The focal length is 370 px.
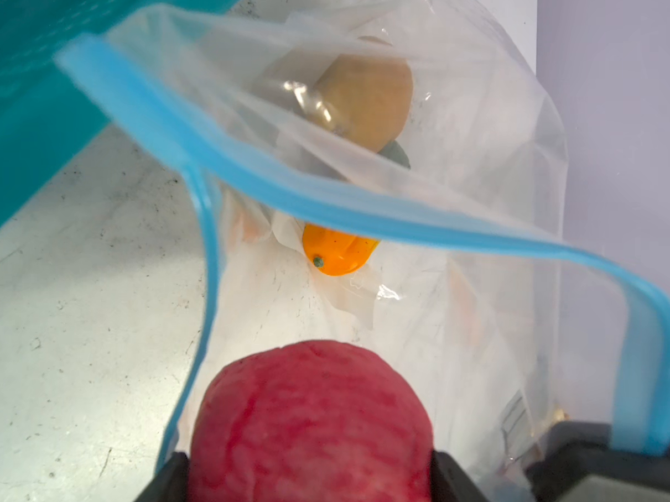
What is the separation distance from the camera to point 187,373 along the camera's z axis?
0.206 m

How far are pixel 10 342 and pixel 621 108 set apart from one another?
0.715 meters

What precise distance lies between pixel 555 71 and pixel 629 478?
66.0 centimetres

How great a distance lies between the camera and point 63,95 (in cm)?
7.7

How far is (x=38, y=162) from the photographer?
0.244 ft

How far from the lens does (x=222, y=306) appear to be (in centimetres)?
22.1

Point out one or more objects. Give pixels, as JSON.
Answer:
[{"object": "clear zip-top bag", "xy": [474, 126]}, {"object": "light-blue zipper", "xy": [365, 218]}]

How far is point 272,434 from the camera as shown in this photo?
77 mm

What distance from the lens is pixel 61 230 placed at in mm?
162

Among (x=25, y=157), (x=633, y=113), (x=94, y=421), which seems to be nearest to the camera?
(x=25, y=157)

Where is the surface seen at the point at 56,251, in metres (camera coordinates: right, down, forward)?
(-0.126, 0.001, 0.161)

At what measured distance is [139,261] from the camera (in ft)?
0.612

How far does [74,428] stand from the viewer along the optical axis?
0.553 ft

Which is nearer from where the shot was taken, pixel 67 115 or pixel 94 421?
pixel 67 115

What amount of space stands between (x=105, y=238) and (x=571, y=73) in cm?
66.1

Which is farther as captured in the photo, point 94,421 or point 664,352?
point 94,421

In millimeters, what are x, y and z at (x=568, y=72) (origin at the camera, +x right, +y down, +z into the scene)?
(345, -247, 587)

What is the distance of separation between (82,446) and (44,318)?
0.204 ft
